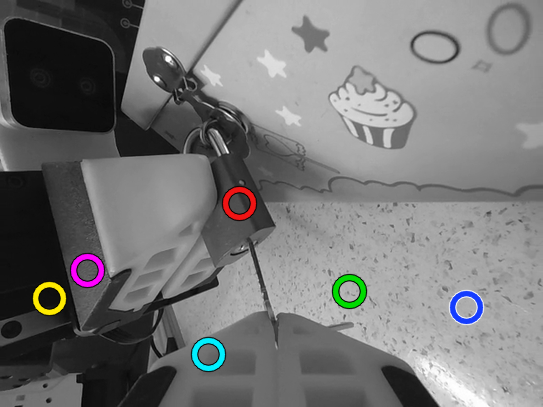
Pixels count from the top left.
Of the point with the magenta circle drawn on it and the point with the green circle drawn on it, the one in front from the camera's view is the point with the magenta circle drawn on it.
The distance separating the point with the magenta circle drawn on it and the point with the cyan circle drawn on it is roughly 5 cm.
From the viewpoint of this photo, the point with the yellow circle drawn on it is 12 cm away.
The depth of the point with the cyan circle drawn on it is 7 cm.
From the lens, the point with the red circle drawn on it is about 9 cm away.
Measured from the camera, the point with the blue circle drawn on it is 13 cm away.
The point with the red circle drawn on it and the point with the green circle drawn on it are 13 cm apart.
